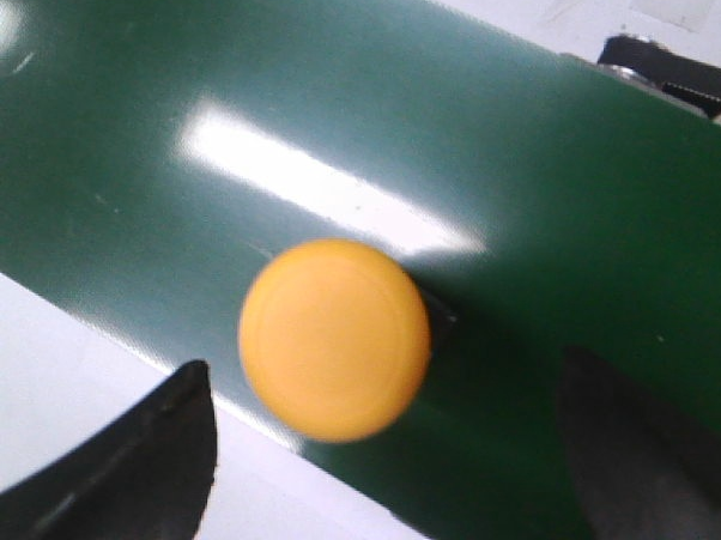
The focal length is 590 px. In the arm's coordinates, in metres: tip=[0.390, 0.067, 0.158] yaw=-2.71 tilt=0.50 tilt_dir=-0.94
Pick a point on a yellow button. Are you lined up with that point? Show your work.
Yellow button: pixel (333, 321)
Spot straight below the gripper: (396, 397)
Error right in the image ≈ -0.013 m
Error up in the image ≈ 0.015 m
Image right, in the arm's axes = (cos(yaw), sin(yaw)) = (cos(-2.71), sin(-2.71)) = (-0.908, -0.418)
Image up, in the arm's axes = (-sin(yaw), cos(yaw)) = (0.418, -0.908)
Move = error right * image right + error up * image up = -0.013 * (-0.908, -0.418) + 0.015 * (0.418, -0.908) = (0.018, -0.008) m
New position = tip + move = (0.390, 0.067) + (0.018, -0.008) = (0.408, 0.059) m
Length of the move = sqrt(0.018^2 + (-0.008)^2) = 0.01970 m
Lined up (within 0.02 m)? 0.01970 < 0.02, so yes
